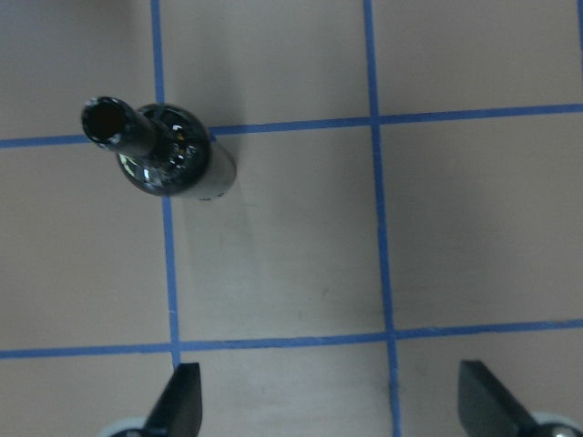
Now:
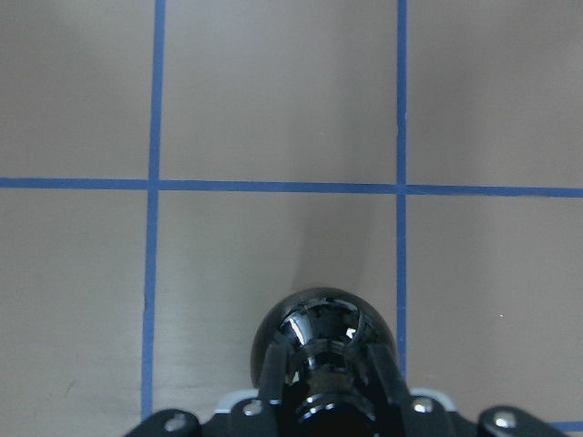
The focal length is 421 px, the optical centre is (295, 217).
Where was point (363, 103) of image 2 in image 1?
[554, 33]
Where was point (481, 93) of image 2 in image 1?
out of view
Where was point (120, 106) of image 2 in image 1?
[345, 56]
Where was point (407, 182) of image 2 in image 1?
out of view
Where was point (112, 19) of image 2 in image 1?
out of view
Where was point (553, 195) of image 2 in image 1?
out of view
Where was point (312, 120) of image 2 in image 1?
[510, 52]
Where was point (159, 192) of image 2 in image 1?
[383, 126]
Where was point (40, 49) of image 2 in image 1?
[274, 14]
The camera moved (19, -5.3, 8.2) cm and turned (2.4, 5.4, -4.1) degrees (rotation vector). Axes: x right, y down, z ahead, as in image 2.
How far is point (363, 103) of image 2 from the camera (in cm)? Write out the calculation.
In image 1: (554, 33)
Lens distortion: small
Without the rotation = (554, 33) rotated by (-2.4, -5.4, 4.1) degrees = (509, 79)
Shift in x = 509 − 363 = 146 px
Pixels from centre = 509 − 295 = 214 px
Depth = (focal length × move right − pixels from centre × move ahead) / shift = (421 × 19 − 214 × 8.2) / 146 = (7999 − 1754.8) / 146 = 6244.2 / 146 = 42.8 cm
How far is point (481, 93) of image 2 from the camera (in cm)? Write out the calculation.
In image 1: out of view, so can't triangulate
Estimated depth ≈ 43.3 cm
